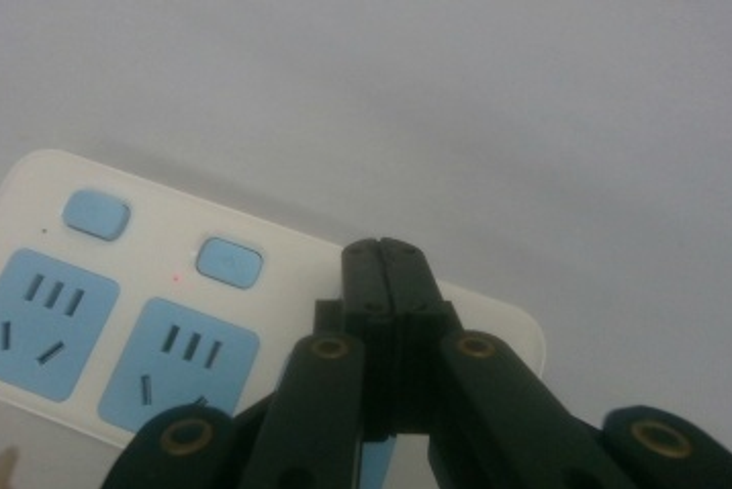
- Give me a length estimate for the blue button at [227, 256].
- 0.7 inches
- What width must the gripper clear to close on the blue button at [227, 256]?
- 0.5 inches
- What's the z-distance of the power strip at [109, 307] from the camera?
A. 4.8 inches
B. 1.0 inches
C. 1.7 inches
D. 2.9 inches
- A. 4.8 inches
